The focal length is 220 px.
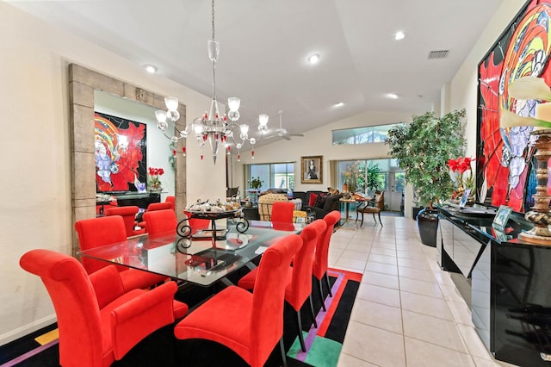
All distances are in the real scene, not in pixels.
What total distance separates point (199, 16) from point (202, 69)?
38.2 inches

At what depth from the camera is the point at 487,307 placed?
151cm

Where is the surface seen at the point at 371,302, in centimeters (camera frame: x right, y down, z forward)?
(103, 127, 238)

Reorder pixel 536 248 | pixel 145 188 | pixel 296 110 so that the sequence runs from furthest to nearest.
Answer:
pixel 296 110
pixel 145 188
pixel 536 248

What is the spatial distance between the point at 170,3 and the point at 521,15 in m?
3.27

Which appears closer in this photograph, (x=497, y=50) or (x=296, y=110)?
(x=497, y=50)

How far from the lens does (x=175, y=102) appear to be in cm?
236

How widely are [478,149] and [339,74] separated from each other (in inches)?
113

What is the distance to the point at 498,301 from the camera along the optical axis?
145 cm

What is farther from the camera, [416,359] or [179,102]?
[179,102]

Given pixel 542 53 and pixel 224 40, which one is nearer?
pixel 542 53

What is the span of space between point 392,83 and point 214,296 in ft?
18.4

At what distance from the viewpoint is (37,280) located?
207 cm

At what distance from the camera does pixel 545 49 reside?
1632 millimetres

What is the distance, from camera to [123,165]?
10.8 feet

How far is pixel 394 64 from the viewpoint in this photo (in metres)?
4.08

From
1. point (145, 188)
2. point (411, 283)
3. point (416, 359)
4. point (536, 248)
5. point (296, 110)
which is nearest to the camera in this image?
point (536, 248)

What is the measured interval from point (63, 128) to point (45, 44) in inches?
31.1

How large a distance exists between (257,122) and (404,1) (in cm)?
450

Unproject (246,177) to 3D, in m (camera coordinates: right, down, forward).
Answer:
(-1.38, -0.31, 10.66)

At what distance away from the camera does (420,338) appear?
1843 millimetres

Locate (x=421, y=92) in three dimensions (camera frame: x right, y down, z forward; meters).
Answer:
(3.51, -2.18, 5.35)

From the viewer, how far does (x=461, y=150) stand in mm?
3629
